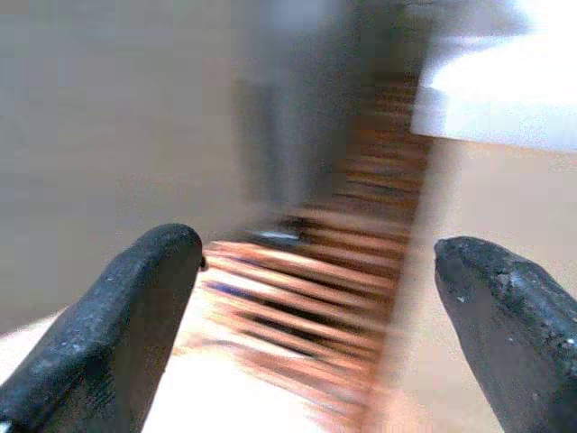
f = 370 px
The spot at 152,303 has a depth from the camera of 7 cm.
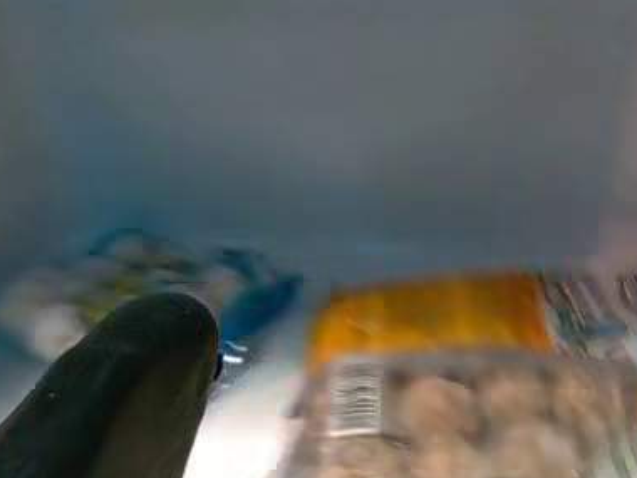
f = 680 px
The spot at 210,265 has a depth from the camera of 33 cm.
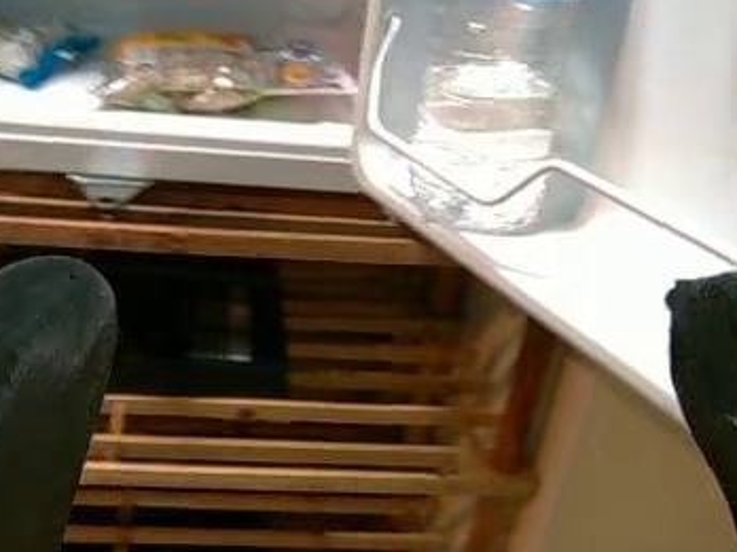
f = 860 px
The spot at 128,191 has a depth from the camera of 53 cm.
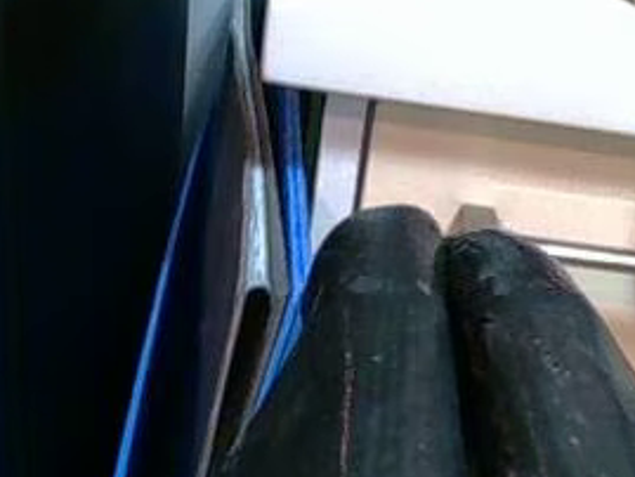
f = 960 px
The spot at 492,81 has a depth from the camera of 36 cm.
